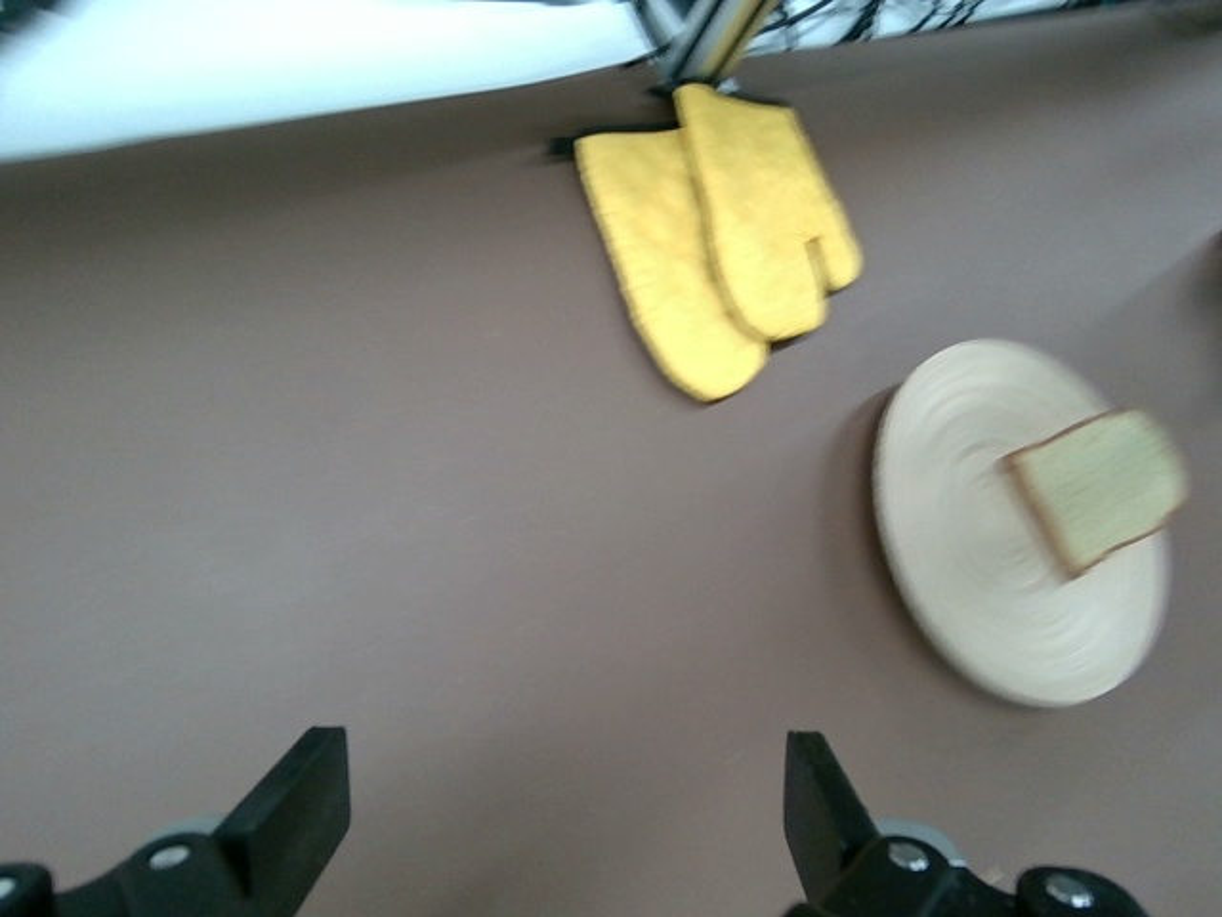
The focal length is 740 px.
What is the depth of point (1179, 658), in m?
0.674
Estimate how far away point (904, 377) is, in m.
0.641
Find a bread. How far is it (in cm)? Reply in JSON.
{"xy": [1098, 488], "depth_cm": 61.6}
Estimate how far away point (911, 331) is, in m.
0.660
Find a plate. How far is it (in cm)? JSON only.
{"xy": [955, 518], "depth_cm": 59.8}
